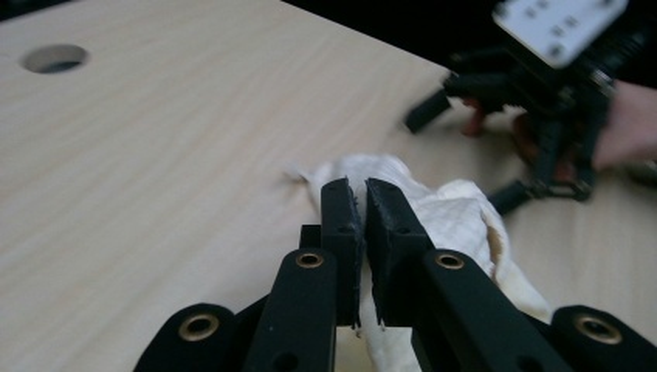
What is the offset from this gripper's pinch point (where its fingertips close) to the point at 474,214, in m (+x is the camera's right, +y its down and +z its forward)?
(0.065, 0.008, 0.059)

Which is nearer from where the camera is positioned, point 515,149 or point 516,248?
point 516,248

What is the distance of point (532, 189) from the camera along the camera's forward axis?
217mm

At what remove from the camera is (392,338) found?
12.3 centimetres

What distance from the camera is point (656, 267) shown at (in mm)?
242

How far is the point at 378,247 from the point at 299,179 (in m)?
0.17

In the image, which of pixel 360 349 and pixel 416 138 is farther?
pixel 416 138

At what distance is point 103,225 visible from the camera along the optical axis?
0.20m

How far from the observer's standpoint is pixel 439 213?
0.17 m

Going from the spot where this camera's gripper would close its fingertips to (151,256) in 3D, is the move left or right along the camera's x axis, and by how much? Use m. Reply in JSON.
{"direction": "left", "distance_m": 0.113}

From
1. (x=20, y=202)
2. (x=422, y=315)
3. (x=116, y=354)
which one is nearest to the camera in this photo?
(x=422, y=315)

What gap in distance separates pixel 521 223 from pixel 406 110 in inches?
5.51

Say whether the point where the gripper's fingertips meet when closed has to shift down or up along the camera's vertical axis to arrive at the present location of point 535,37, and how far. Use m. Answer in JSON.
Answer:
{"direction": "up", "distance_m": 0.092}

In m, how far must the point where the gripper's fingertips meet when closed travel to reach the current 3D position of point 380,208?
0.02

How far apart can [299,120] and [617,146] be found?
235 millimetres

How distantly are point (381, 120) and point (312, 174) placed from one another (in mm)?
97

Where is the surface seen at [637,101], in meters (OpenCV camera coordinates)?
(0.216, -0.058, 0.231)

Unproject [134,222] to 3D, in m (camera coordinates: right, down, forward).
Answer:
(-0.120, 0.023, 0.207)

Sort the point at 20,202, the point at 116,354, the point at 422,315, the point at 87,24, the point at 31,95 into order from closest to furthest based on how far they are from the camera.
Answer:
the point at 422,315
the point at 116,354
the point at 20,202
the point at 31,95
the point at 87,24

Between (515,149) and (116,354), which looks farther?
(515,149)

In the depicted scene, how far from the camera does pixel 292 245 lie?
0.21 metres

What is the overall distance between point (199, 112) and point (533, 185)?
0.837ft

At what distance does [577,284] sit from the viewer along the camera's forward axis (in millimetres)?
223

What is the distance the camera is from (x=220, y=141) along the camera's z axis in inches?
10.24

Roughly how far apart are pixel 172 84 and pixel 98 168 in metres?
0.10

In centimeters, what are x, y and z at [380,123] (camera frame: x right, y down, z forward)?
(4.8, -5.6, 30.2)

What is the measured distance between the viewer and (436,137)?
30.0 cm
